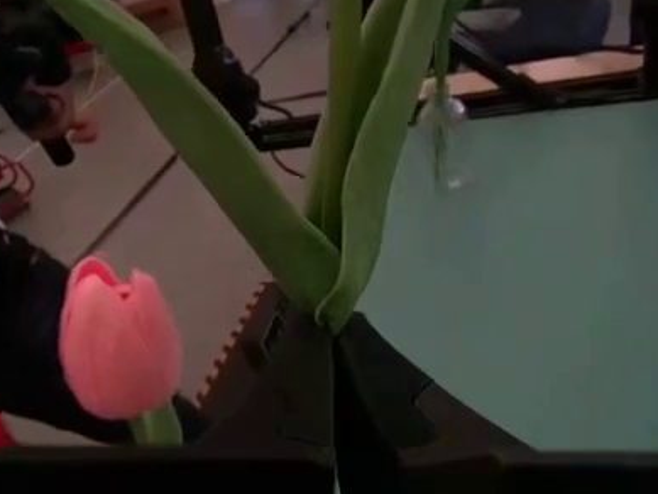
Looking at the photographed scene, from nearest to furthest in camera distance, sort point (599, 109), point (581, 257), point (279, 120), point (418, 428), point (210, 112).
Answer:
1. point (418, 428)
2. point (210, 112)
3. point (581, 257)
4. point (599, 109)
5. point (279, 120)

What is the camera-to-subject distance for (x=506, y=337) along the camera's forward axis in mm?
498

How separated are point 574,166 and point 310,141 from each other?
41.0 cm

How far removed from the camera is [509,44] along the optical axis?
1.46m

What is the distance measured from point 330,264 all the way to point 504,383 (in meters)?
0.41

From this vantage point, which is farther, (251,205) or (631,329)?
(631,329)

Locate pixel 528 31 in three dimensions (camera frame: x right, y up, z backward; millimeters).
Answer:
(503, 549, -1435)

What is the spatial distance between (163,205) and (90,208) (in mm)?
493

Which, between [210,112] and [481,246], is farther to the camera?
[481,246]

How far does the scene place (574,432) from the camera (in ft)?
1.37

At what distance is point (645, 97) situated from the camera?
0.71 m

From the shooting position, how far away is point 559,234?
1.897 feet

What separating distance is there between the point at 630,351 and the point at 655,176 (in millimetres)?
237

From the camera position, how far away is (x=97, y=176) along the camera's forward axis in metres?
3.22

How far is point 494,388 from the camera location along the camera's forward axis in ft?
1.52

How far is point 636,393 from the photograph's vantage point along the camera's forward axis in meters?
0.43

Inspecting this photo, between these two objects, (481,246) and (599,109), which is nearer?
(481,246)

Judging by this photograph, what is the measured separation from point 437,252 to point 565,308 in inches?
5.73

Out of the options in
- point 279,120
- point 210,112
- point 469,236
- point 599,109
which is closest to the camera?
point 210,112

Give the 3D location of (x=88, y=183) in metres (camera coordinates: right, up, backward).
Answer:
(-1.440, 0.380, -3.162)

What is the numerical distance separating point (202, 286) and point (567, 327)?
1778 mm

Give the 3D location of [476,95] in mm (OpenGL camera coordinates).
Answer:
(212, 221, -820)

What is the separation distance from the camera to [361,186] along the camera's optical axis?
100 mm
